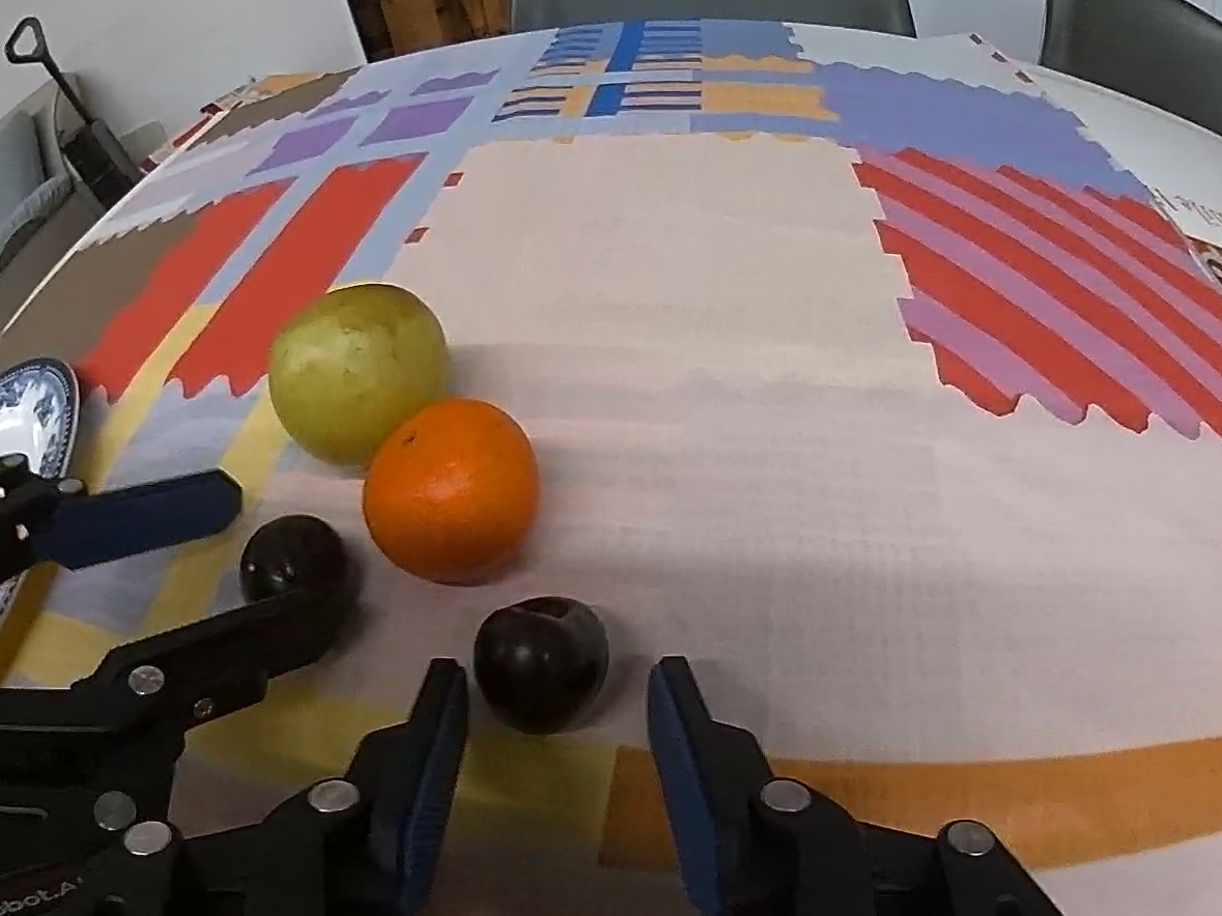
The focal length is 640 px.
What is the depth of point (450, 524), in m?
0.130
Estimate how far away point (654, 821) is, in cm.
11.4
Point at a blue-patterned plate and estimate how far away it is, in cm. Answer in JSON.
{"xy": [26, 414], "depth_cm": 23.2}
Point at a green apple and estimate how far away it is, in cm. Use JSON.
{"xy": [360, 359], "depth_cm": 14.4}
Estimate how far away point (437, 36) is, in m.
1.013
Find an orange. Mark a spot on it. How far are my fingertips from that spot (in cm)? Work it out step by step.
Where the fingertips would meet: pixel (562, 681), depth ≈ 12.9 cm
Orange: pixel (452, 489), depth ≈ 12.9 cm
Forward = object depth − fingertip depth = 12.9 − 12.9 = 0.0 cm
Right of the fingertips ≈ -2.2 cm
Down from the fingertips ≈ -4.0 cm
Total distance = √(forward² + right² + down²) = √(0.0² + (-2.2)² + (-4.0)²) = 4.6 cm
